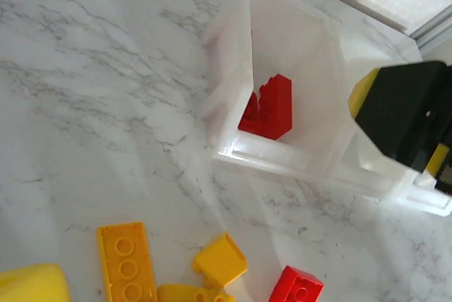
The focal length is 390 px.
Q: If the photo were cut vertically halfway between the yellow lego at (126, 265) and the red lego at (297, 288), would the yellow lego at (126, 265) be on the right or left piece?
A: Left.
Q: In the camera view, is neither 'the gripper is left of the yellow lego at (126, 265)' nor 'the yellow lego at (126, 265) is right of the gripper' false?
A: No.
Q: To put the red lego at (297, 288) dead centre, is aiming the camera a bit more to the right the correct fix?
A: Yes.
